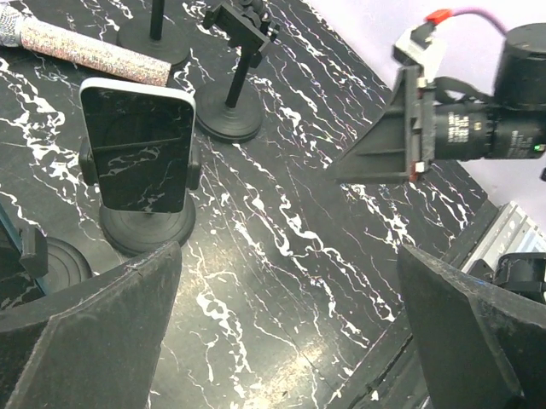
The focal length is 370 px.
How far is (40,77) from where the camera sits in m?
0.511

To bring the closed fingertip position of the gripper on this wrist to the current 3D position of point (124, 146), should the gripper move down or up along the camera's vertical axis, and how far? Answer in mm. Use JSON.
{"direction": "up", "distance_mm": 61}

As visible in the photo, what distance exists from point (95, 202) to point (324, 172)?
13.19 inches

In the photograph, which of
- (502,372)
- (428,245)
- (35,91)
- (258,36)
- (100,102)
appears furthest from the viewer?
(428,245)

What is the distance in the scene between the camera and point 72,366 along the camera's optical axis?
0.078 meters

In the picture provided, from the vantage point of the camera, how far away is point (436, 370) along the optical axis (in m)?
0.106

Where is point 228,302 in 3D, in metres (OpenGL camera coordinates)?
(-0.054, -0.121, -0.459)

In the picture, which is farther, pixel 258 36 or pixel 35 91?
pixel 35 91

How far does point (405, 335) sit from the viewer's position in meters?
0.523

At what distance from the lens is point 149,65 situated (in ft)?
1.754

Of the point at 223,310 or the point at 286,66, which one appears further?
the point at 286,66

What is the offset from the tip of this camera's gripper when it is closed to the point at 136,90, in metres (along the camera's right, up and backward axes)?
(-0.093, 0.092, -0.091)

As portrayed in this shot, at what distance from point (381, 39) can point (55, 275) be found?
71.7cm

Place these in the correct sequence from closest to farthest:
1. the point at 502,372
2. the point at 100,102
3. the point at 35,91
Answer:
the point at 502,372
the point at 100,102
the point at 35,91

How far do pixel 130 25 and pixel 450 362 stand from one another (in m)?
0.644

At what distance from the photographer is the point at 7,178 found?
44.0cm

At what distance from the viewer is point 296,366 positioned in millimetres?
451

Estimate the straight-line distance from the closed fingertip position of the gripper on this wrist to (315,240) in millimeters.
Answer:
396

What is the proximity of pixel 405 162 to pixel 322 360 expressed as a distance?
0.913ft

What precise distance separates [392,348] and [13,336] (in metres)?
0.525

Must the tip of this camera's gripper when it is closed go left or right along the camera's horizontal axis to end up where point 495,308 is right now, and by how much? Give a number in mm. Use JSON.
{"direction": "right", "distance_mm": 43}

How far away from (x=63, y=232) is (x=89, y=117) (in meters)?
0.234

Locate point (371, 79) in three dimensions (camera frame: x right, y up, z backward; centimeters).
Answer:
(20.5, 25.9, -75.7)

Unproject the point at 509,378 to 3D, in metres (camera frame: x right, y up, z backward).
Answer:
(0.047, -0.035, -0.070)

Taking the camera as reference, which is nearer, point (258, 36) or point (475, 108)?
point (475, 108)

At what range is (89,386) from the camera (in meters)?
0.085

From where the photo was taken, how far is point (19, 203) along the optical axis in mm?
432
